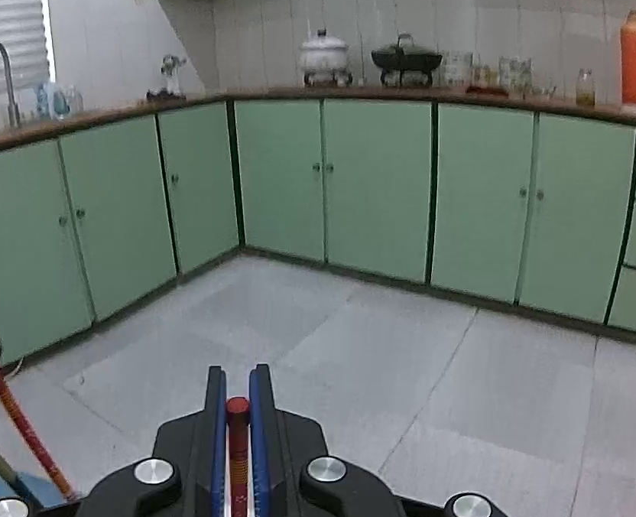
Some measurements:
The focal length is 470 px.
[INFO] the spot at [160, 30] distance from viewpoint: 2.2 m
[INFO] the spot at [599, 389] depth from viewpoint: 1.2 m
[INFO] greater camera distance (the spot at [506, 235], the spot at [515, 391]): The spot at [506, 235]
[INFO] distance camera to the spot at [315, 43]: 1.9 m
